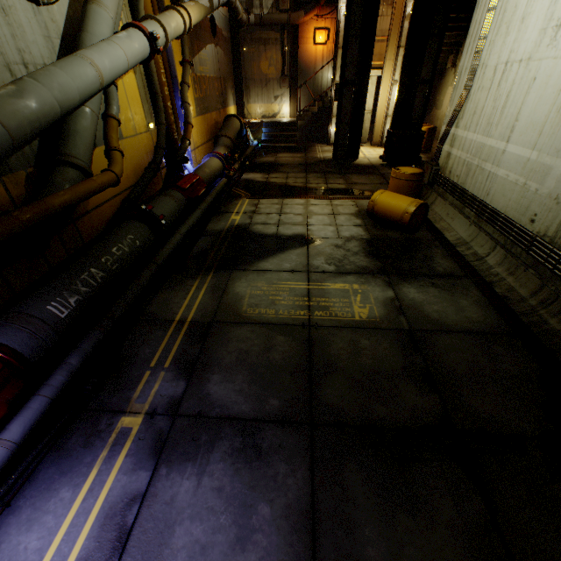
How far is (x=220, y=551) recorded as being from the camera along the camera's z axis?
2203mm

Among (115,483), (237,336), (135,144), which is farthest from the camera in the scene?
(135,144)

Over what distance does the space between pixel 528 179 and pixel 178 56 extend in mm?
10804

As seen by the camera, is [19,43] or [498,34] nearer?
[19,43]

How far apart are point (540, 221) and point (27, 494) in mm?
7331

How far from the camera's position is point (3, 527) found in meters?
2.34

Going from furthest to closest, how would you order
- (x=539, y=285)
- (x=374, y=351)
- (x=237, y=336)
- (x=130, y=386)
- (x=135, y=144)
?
(x=135, y=144)
(x=539, y=285)
(x=237, y=336)
(x=374, y=351)
(x=130, y=386)

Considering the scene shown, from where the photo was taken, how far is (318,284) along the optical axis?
16.8 ft

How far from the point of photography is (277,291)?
4969 mm

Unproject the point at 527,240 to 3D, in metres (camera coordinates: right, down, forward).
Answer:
(4.14, -0.67, 4.70)

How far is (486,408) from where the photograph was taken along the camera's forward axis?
10.3 feet

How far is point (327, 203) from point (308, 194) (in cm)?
107

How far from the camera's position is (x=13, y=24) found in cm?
414

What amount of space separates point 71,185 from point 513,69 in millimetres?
7992

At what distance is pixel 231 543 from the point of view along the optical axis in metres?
2.24

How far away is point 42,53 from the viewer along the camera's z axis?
4.61m

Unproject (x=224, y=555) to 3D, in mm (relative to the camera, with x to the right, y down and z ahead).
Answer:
(-434, 2143, 2188)

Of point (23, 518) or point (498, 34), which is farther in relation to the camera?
point (498, 34)

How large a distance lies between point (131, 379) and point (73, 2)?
688 centimetres

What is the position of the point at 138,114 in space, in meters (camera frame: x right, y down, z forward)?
(-3.72, -4.36, 7.36)

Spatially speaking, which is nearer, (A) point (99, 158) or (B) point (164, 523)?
(B) point (164, 523)

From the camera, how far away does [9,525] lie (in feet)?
7.71

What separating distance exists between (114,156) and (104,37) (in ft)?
6.79
